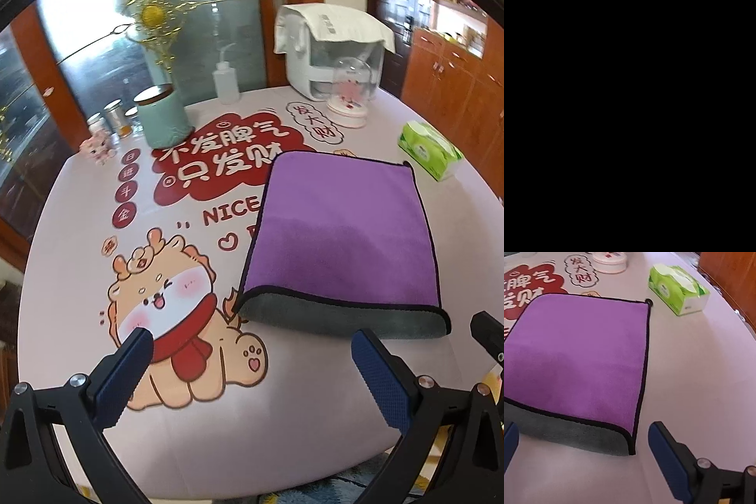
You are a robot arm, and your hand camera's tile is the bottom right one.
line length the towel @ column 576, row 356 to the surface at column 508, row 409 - 154 millimetres
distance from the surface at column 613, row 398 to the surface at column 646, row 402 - 56 millimetres
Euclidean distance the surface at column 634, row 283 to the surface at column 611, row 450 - 434 millimetres
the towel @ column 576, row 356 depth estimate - 339 millimetres
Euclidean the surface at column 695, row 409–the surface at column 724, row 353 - 171 millimetres
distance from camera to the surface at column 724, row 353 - 410 millimetres
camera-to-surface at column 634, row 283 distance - 493 millimetres
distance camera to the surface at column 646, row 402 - 321 millimetres
